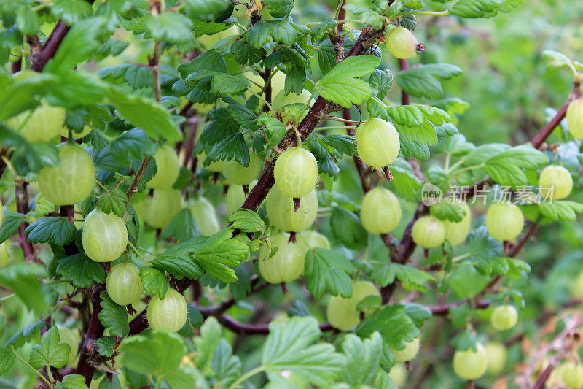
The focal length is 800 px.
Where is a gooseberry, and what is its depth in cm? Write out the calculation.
Position in the image: (68, 176)
Endpoints: (52, 203), (84, 149)
Apparent size = √((84 − 52)² + (203 − 149)²) = 63 px
Actual size ≈ 2.1 cm
Depth = focal length × actual size / apparent size = 800 × 2.1 / 63 = 26.7 cm
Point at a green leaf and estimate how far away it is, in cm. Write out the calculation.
Position in the image: (300, 352)
Endpoints: (267, 336), (340, 372)
Apparent size = √((340 − 267)² + (372 − 336)²) = 81 px
Actual size ≈ 2.6 cm
Depth = focal length × actual size / apparent size = 800 × 2.6 / 81 = 25.7 cm
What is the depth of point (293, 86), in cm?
31.2
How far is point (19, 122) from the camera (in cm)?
25.8
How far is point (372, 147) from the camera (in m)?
0.302
